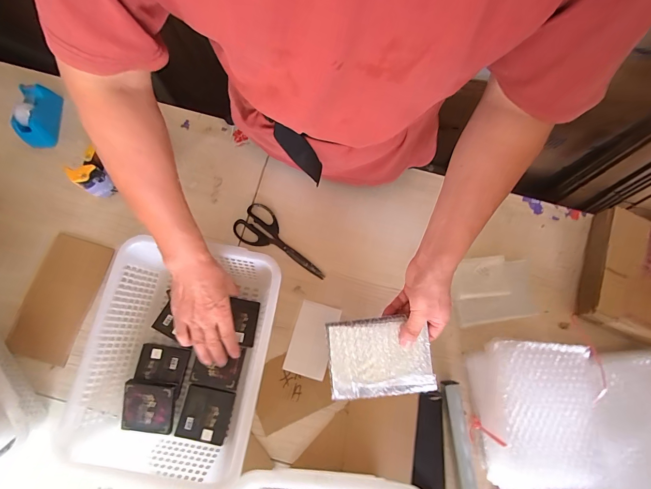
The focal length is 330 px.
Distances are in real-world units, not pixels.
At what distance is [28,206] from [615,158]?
1653 mm

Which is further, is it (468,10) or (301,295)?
(301,295)

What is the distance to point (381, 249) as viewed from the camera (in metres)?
0.613

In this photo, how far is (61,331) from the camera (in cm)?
59.8

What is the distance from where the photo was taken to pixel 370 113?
349 mm

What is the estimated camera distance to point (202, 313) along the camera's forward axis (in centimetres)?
48.4

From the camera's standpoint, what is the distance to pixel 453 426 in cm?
56.5

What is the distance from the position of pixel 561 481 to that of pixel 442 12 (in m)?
0.633

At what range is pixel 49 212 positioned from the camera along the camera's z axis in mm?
671

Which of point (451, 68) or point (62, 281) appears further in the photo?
point (62, 281)

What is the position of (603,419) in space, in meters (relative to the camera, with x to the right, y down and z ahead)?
(0.446, 0.281, 0.525)

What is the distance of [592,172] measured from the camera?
1178 mm

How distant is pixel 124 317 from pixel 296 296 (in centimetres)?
29.1

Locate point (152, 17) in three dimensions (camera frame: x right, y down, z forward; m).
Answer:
(-0.162, -0.212, 0.306)

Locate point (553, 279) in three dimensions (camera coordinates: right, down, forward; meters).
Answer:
(0.466, 0.071, 0.667)

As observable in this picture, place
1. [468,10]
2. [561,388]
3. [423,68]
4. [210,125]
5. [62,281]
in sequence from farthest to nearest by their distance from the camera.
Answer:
[210,125]
[62,281]
[561,388]
[423,68]
[468,10]

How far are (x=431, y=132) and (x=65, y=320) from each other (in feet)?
2.441

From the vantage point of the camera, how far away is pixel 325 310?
2.034ft

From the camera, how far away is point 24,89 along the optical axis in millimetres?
649

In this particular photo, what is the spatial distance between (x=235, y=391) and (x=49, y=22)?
536 millimetres

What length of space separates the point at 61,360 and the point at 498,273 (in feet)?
2.736

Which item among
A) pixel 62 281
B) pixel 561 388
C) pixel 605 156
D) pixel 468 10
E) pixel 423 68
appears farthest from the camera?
pixel 605 156

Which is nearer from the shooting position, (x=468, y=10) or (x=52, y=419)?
(x=468, y=10)
